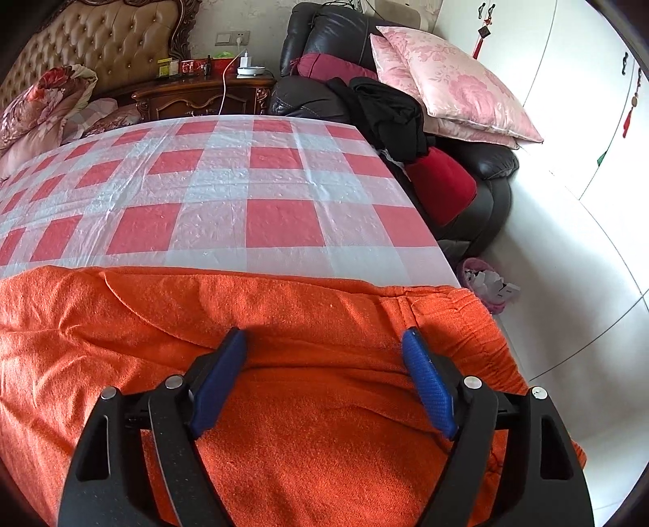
From the lens, point x=433, y=127 is about 622 millimeters away.
The range from the camera to point x=243, y=209 is 187 millimeters.
From the viewpoint of this photo, point x=177, y=87 is 611 millimeters away.
Compared with point x=439, y=296, point x=512, y=189 is farther from the lens by 604 millimeters.
The distance from the camera to point x=296, y=169 is 242 millimeters.
The camera depth at point x=249, y=448 is 86 millimeters.
